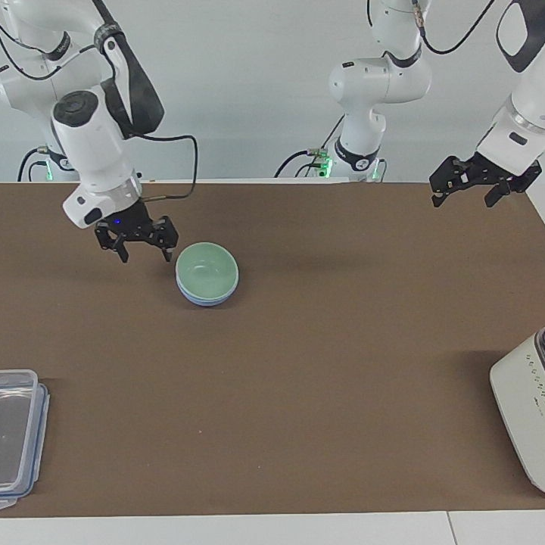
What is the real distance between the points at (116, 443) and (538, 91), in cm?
83.0
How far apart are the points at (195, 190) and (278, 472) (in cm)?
72.6
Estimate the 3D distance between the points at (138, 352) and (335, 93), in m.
0.78
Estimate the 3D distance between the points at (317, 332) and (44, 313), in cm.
59.0
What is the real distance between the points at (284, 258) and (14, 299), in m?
0.62
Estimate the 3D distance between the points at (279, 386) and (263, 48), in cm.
120.4
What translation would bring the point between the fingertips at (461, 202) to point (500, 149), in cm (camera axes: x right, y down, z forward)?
-5.5, -3.7, -19.7
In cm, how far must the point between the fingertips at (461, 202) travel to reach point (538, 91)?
25.1
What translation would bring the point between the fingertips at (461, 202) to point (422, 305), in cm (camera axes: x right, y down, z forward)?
4.7, 19.1, 25.1
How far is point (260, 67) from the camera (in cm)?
165.5
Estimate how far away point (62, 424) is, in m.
0.87
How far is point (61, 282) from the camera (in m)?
1.05
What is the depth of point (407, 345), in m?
0.97
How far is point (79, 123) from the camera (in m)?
0.65
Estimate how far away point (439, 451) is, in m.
0.85
